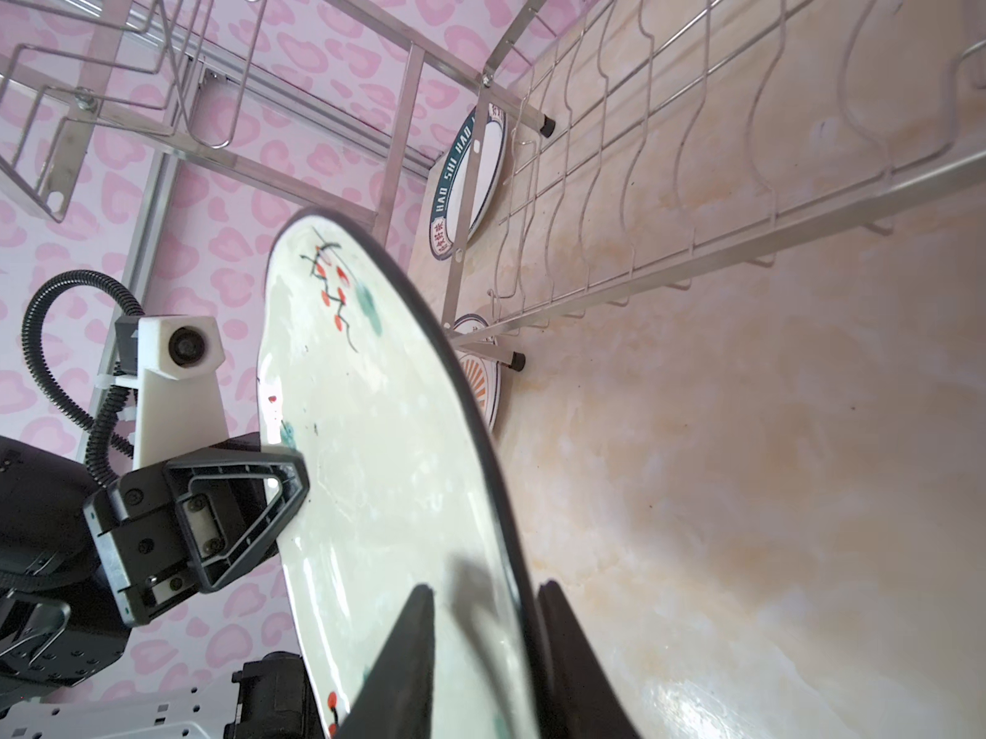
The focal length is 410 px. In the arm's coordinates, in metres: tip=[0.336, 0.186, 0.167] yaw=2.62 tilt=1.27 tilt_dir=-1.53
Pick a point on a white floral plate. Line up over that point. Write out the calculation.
White floral plate: pixel (403, 519)
Going straight down, the gripper lands at: (475, 608)
Gap right in the picture ≈ -0.026 m
Gap up in the picture ≈ 0.022 m
Picture right, in the arm's axes = (cos(yaw), sin(yaw)) = (cos(2.62), sin(2.62)) = (-0.867, 0.498)
Picture up, in the arm's axes = (-sin(yaw), cos(yaw)) = (-0.498, -0.867)
Move = gap right × picture right + gap up × picture up = -0.026 × (-0.867, 0.498) + 0.022 × (-0.498, -0.867) = (0.012, -0.032) m
Goal = tip + move = (0.336, 0.186) + (0.012, -0.032) = (0.348, 0.154) m
Length of the move = √(0.012² + (-0.032)²) = 0.034 m
Lined up already (within 0.02 m)? 0.034 ≥ 0.02, so no
